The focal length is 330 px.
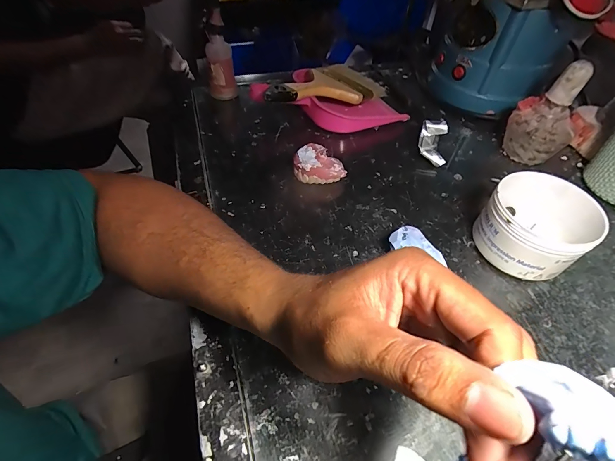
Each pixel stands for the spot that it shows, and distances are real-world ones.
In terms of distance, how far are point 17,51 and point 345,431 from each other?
1141 mm

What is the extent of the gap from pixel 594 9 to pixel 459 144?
188 mm

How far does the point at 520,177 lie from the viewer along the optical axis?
32.9cm

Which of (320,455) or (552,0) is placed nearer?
(320,455)

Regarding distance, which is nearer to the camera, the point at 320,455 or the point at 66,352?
the point at 320,455

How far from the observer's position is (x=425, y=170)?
0.417m

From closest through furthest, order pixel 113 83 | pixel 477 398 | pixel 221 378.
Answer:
pixel 477 398, pixel 221 378, pixel 113 83

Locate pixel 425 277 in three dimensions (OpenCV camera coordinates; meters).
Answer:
(0.051, 0.020, 0.141)

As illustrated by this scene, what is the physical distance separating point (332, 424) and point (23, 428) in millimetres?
223

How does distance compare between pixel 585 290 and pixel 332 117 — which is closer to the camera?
pixel 585 290

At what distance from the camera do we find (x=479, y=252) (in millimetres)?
331

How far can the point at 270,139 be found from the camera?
0.440m

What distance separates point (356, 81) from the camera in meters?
0.492

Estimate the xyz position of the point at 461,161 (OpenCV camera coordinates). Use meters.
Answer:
(0.203, -0.091, 0.432)

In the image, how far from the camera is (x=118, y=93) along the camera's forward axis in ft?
3.137

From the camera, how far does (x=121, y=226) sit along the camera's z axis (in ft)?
0.846

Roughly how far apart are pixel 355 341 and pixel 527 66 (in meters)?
0.512

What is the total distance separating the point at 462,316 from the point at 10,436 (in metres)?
0.300

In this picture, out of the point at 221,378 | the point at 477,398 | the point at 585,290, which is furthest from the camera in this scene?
the point at 585,290

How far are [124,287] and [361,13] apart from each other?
100.5 cm

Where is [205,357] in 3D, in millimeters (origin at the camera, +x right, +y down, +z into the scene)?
(-81, 100, 258)

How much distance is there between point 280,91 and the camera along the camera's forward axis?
1.301ft

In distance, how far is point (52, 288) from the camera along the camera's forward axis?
24.5 cm
